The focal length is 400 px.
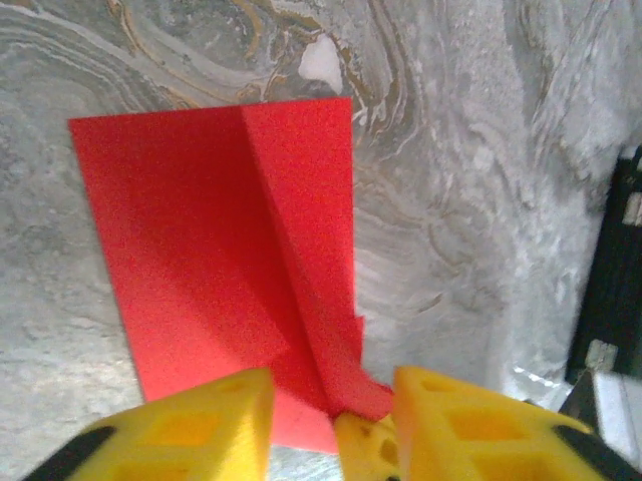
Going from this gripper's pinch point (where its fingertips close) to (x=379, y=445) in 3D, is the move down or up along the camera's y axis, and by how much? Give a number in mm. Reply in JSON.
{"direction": "down", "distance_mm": 56}

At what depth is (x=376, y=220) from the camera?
0.183m

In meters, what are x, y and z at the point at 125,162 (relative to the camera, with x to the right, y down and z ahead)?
(-0.055, -0.021, 0.107)

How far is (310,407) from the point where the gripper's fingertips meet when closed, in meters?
0.094

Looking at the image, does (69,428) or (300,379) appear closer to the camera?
(69,428)

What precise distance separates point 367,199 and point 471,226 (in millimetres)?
100

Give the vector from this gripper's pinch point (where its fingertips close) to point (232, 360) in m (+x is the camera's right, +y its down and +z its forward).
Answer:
(-0.036, 0.009, 0.053)

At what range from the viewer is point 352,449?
0.178 metres

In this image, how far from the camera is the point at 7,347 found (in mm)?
100

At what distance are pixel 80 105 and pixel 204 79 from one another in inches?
1.37

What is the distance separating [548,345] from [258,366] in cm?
36.7

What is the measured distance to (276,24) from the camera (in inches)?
5.07

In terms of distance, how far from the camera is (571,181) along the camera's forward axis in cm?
34.4

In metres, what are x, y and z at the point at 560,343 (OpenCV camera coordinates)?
(0.262, 0.114, 0.436)

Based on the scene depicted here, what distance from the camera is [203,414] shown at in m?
0.071

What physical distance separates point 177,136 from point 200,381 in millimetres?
84

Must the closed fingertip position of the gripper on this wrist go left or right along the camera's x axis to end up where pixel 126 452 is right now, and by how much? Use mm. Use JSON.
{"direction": "left", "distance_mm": 31}

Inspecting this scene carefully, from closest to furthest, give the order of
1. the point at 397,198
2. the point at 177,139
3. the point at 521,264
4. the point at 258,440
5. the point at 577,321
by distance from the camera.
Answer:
1. the point at 258,440
2. the point at 177,139
3. the point at 397,198
4. the point at 521,264
5. the point at 577,321

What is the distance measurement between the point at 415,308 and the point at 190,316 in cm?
13.5

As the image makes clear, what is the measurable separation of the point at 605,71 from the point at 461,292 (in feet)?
0.832

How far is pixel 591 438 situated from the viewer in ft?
0.199

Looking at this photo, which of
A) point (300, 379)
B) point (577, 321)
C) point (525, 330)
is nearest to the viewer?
point (300, 379)

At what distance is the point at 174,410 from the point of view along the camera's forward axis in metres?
0.071

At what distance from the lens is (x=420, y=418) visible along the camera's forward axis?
0.232ft

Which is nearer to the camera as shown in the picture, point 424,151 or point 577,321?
point 424,151

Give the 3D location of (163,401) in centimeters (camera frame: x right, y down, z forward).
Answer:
(-3.1, 3.0, 7.3)

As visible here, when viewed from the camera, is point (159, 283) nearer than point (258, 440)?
No
